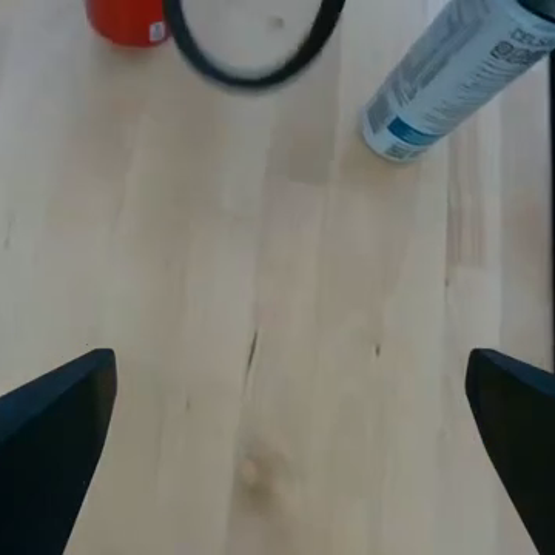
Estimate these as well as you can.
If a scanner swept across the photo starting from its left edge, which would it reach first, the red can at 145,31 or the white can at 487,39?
The red can.
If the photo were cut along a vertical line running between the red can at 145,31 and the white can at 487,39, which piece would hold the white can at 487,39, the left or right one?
Right.
